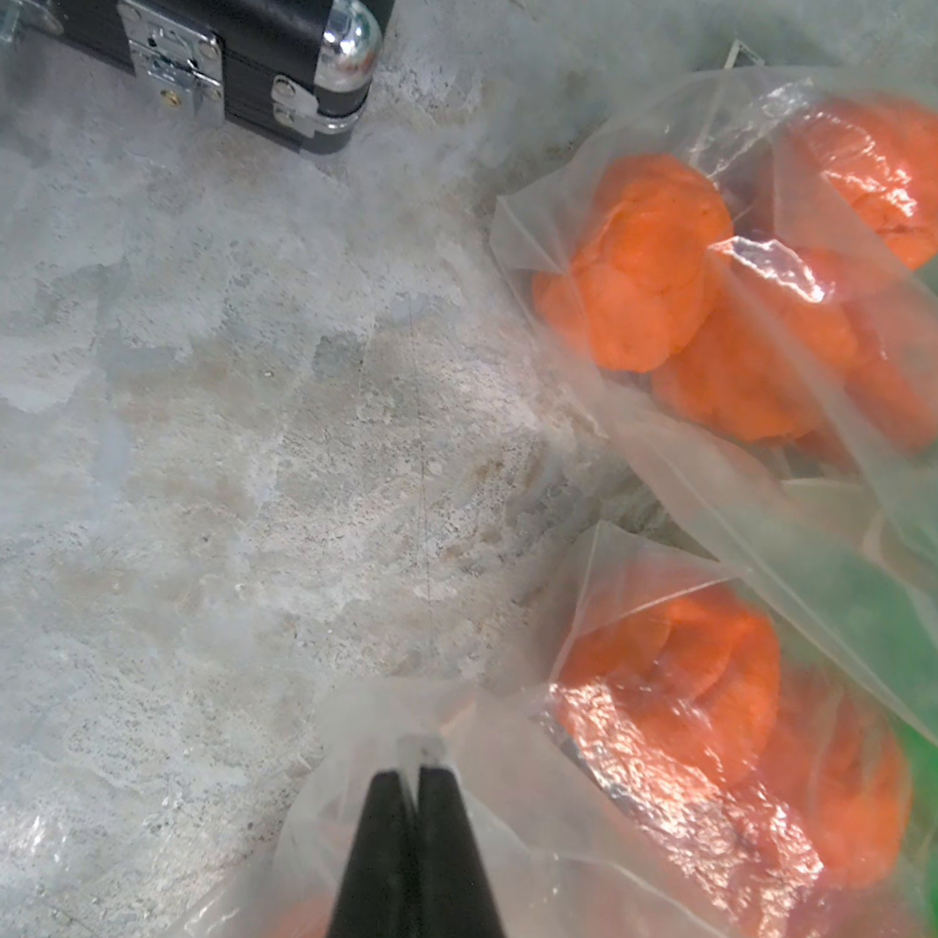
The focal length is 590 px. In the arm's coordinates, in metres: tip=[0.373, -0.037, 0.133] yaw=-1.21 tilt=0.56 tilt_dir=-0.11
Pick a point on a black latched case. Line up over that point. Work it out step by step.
Black latched case: pixel (239, 8)
Where the gripper would land: (315, 615)
Error right in the image ≈ -0.026 m
Error up in the image ≈ 0.160 m
Image right, in the arm's axes = (cos(yaw), sin(yaw)) = (cos(-1.21), sin(-1.21)) = (0.353, -0.936)
Image up, in the arm's axes = (-sin(yaw), cos(yaw)) = (0.936, 0.353)
Move = error right * image right + error up * image up = -0.026 * (0.353, -0.936) + 0.160 * (0.936, 0.353) = (0.141, 0.081) m
New position = tip + move = (0.373, -0.037) + (0.141, 0.081) = (0.514, 0.044) m
Length of the move = sqrt(0.141^2 + 0.081^2) = 0.163 m
Already lined up (within 0.02 m)? 0.163 >= 0.02, so no
